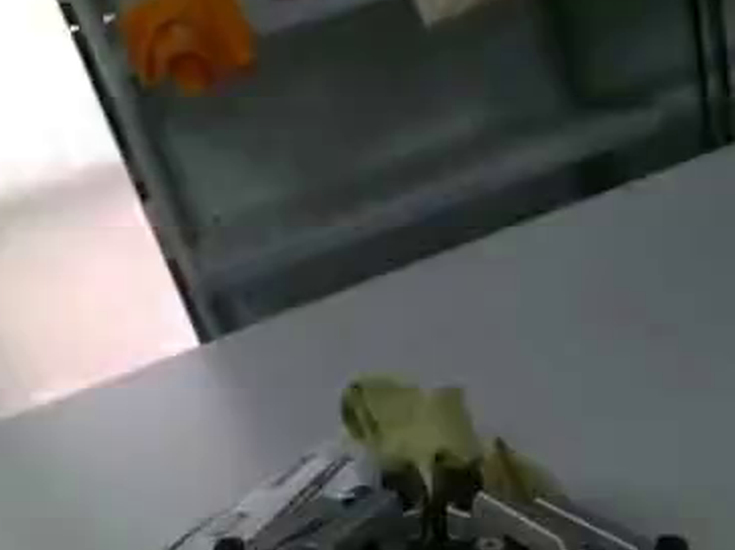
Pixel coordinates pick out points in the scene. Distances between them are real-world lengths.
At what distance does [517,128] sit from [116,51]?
0.828 m

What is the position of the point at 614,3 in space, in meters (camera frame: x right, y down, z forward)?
(0.558, -0.613, 1.523)

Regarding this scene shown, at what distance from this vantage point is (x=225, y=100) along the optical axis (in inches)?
56.29

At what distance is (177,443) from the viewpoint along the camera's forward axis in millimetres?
436

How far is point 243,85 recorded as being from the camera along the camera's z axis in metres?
1.431

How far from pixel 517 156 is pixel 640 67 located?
0.544m

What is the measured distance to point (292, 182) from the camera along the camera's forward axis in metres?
1.504

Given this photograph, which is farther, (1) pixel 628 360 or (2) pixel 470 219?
(2) pixel 470 219

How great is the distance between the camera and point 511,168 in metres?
1.214

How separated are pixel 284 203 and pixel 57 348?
0.735 m

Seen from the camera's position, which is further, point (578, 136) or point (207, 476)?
point (578, 136)

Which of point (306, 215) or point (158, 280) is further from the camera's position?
point (158, 280)

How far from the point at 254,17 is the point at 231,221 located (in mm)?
465

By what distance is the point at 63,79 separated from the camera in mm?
1539

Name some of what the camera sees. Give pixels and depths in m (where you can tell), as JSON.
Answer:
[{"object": "shelves", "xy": [407, 158]}, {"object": "orange cloth", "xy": [189, 29], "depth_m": 1.025}, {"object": "bench", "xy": [711, 318], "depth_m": 0.376}, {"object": "shirt", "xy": [428, 431]}]

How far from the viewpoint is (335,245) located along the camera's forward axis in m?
1.160

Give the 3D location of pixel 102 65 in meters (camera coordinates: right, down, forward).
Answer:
(-0.416, -0.328, 1.082)

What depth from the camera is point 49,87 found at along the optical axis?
154.2 centimetres
